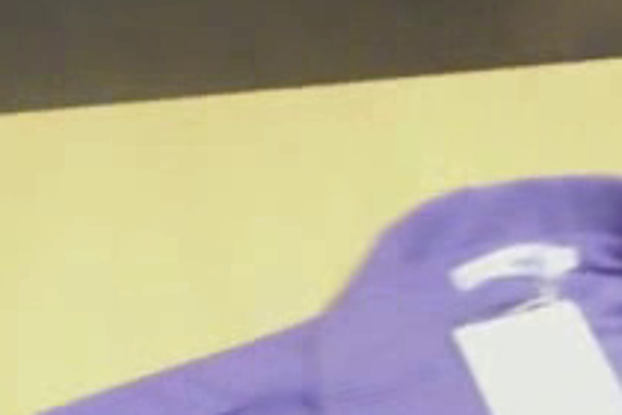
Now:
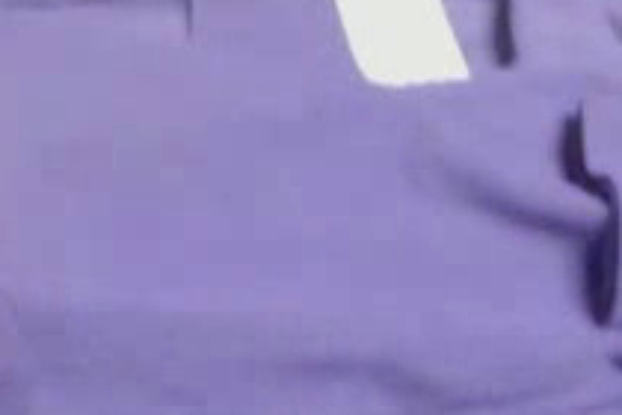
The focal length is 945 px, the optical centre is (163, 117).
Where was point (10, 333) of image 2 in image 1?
out of view
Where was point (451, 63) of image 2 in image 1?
out of view
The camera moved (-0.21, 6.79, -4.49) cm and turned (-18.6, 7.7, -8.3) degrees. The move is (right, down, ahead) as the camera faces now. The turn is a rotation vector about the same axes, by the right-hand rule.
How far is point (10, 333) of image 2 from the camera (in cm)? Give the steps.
Match in image 1: out of view, so can't triangulate
Depth: about 27.7 cm
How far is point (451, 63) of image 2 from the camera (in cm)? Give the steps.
Match in image 1: out of view, so can't triangulate
Depth: about 39.4 cm
